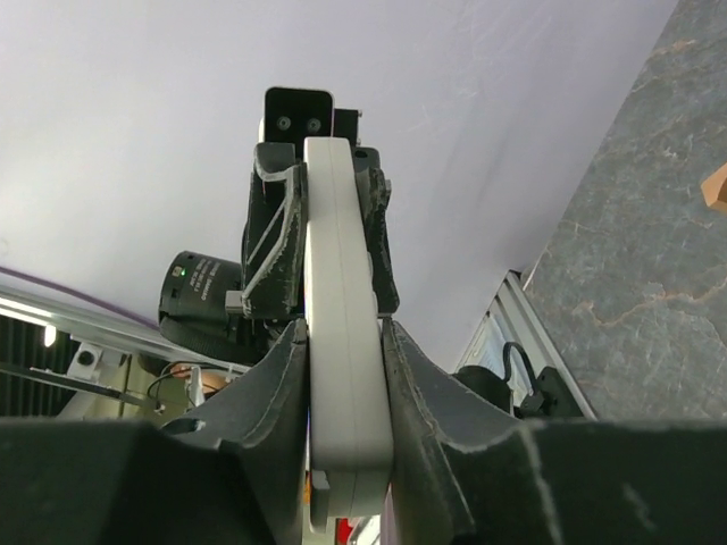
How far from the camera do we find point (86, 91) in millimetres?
618

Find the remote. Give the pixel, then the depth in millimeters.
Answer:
(337, 318), 133 millimeters

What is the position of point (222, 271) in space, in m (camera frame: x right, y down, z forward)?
(-0.091, 0.000, 0.312)

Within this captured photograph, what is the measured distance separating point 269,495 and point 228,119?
24.84 inches

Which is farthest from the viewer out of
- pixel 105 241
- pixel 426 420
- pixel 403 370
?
pixel 105 241

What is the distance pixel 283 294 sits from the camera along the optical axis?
20.5cm

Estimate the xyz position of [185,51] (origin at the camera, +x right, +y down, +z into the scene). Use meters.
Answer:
(-0.219, -0.272, 0.597)

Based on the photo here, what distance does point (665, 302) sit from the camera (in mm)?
415

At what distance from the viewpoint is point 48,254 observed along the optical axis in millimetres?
725

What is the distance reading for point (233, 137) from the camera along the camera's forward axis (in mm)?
645

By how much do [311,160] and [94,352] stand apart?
721 mm

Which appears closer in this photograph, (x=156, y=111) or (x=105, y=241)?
(x=156, y=111)

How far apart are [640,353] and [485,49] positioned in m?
0.390

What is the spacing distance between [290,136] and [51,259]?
61.2cm

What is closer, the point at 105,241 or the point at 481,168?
the point at 481,168

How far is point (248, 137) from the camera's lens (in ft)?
2.116

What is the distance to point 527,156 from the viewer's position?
65.1 cm

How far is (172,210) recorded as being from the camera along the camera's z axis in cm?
69.1
